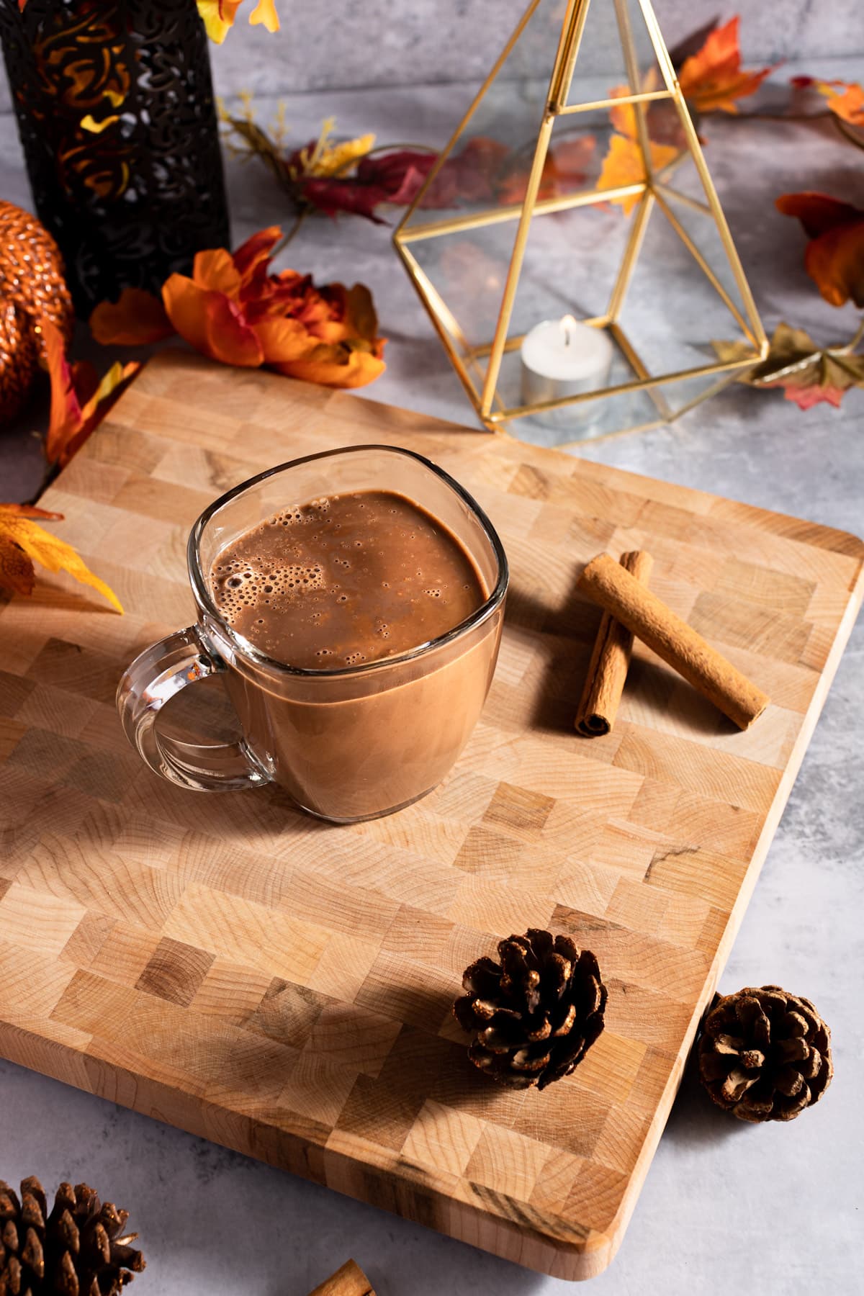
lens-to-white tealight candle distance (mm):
728
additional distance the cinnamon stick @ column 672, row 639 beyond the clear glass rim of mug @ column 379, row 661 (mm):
88
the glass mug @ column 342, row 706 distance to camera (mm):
547
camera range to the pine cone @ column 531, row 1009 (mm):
532
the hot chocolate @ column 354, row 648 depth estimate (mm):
562
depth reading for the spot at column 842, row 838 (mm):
639
